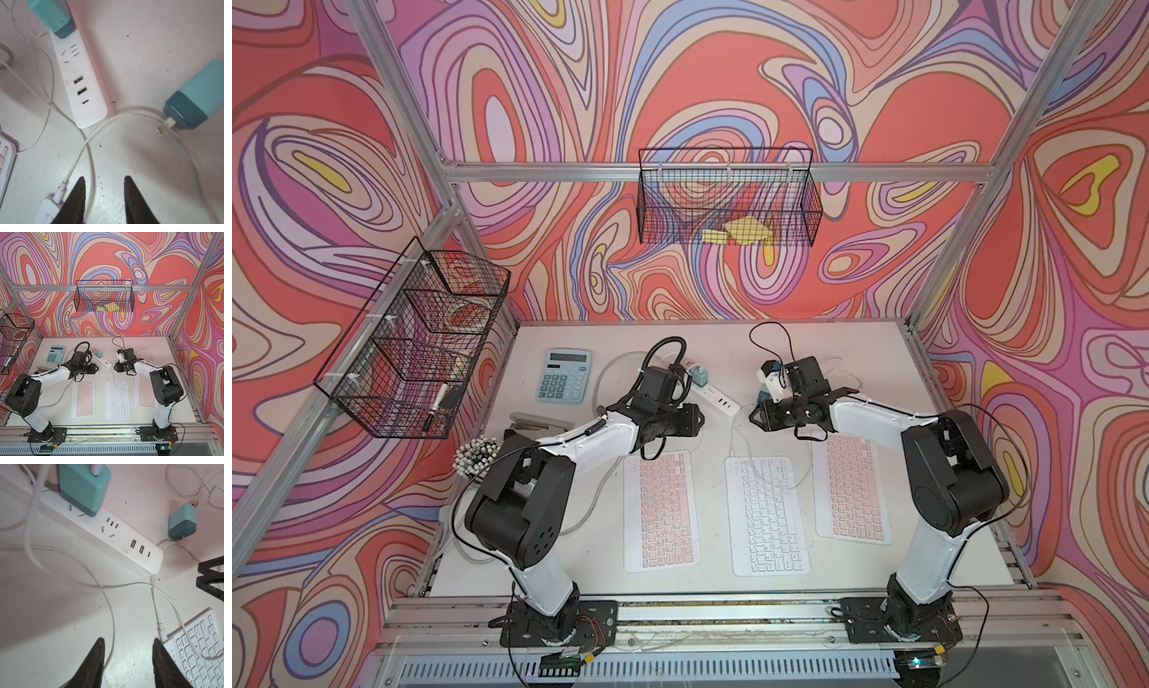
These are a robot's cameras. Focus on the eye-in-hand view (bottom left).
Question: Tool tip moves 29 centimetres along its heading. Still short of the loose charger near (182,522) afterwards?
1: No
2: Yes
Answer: 1

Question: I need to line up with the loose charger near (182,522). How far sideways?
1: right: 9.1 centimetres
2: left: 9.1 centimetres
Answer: 1

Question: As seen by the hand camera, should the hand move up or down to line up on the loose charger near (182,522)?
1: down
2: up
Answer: 2

